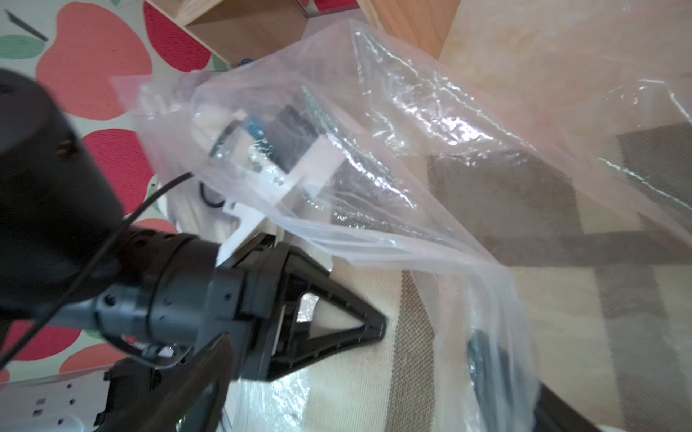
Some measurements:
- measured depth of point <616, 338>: 18 cm
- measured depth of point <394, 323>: 19 cm
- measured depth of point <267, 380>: 14 cm
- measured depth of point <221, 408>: 9 cm
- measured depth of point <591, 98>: 23 cm
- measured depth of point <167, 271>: 14 cm
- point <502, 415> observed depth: 7 cm
